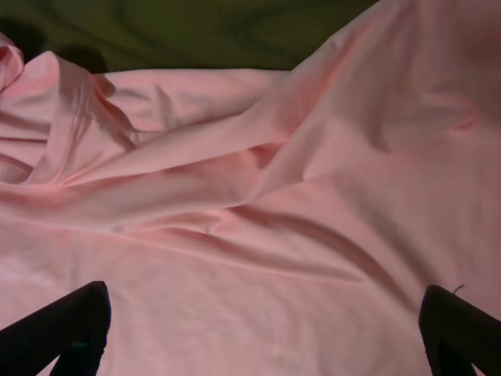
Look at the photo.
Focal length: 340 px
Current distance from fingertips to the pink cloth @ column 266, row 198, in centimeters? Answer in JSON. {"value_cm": 15.4}
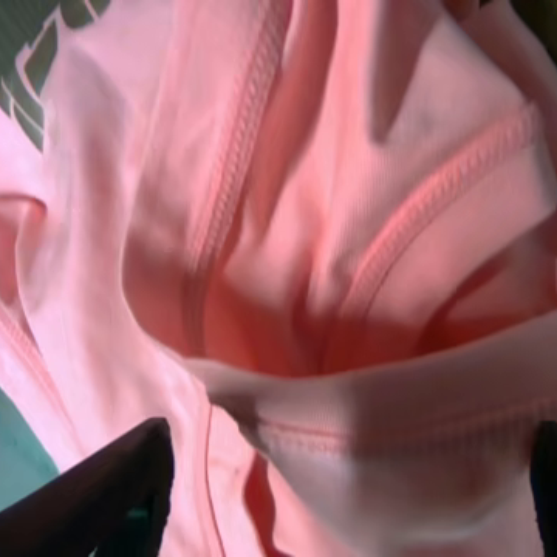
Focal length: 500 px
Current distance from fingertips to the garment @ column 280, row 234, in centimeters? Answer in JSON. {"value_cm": 6.4}
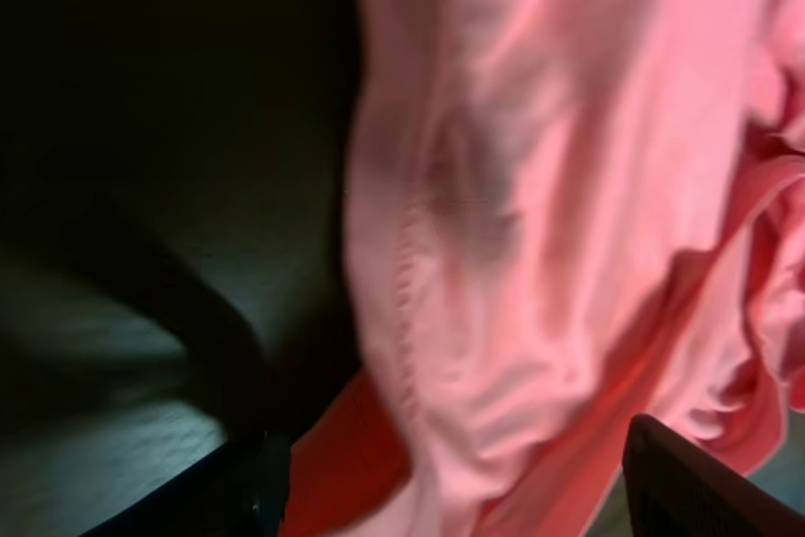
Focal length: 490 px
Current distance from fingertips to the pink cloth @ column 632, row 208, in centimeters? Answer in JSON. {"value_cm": 7.8}
